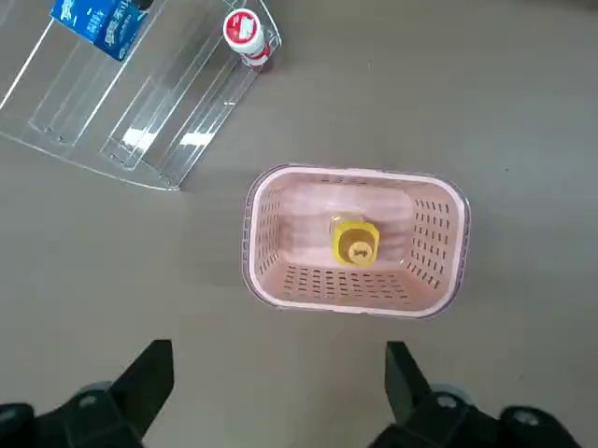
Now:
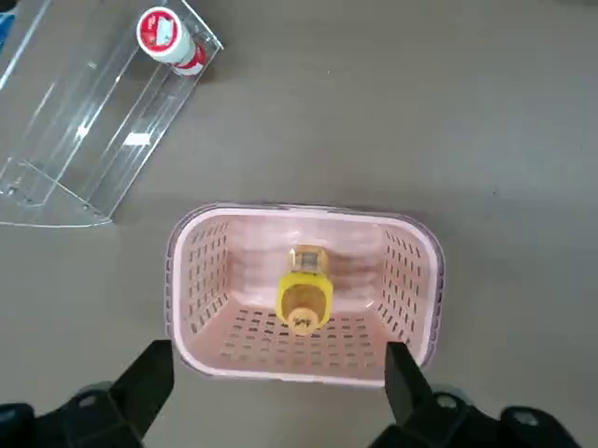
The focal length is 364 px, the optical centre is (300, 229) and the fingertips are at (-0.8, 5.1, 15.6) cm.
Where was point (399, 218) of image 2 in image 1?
[432, 177]
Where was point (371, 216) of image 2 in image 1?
[410, 174]
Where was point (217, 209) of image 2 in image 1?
[289, 167]
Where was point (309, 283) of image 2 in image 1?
[361, 228]
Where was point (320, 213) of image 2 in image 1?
[371, 172]
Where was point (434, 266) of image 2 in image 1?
[461, 214]
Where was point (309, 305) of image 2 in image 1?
[365, 241]
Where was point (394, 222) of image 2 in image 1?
[429, 180]
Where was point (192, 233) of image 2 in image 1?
[266, 189]
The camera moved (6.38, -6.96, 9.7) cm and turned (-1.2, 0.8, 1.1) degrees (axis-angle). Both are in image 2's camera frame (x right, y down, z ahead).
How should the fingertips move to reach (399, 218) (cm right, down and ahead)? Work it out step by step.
Match in image 1: (432, 177)
Lens distortion: small
Without the rotation = (432, 177) rotated by (1.2, -0.8, -1.1) degrees = (426, 167)
Parallax in y = 167 - 218 = -51 px
Pixels from centre = 167 - 229 = -62 px
Depth = (focal length · move down - pixels from centre · move ahead) / parallax = (364 · (-6.96) - (-62) · 9.7) / (-51) = (-2533.44 - (-601.4)) / (-51) = -1932.04 / (-51) = 37.9 cm
Right of the camera = (x - centre x) · depth / focal length = (399 - 300) · 37.9 / 364 = 10.3 cm
Down from the camera = (y - centre y) · depth / focal length = (218 - 229) · 37.9 / 364 = -1.1 cm
Offset = (right, down, depth) - fingertips = (10.3, -1.1, 37.9) - (-0.8, 5.1, 15.6) = (11.1, -6.2, 22.3) cm
If I closed now, would that point be between the fingertips? no
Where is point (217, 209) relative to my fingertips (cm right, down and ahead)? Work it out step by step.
Match in image 1: (289, 167)
Lens distortion: small
Without the rotation = (289, 167) rotated by (1.2, -0.8, -1.1) degrees = (283, 159)
Parallax in x = 283 - 217 = 66 px
Pixels from centre = 283 - 300 = -17 px
Depth = (focal length · move right - pixels from centre · move ahead) / parallax = (364 · 6.38 - (-17) · 9.7) / 66 = (2322.32 - (-164.9)) / 66 = 2487.22 / 66 = 37.7 cm
Right of the camera = (x - centre x) · depth / focal length = (217 - 300) · 37.7 / 364 = -8.6 cm
Down from the camera = (y - centre y) · depth / focal length = (209 - 229) · 37.7 / 364 = -2.1 cm
Offset = (right, down, depth) - fingertips = (-8.6, -2.1, 37.7) - (-0.8, 5.1, 15.6) = (-7.8, -7.2, 22.1) cm
If I closed now, would that point be between the fingertips? no
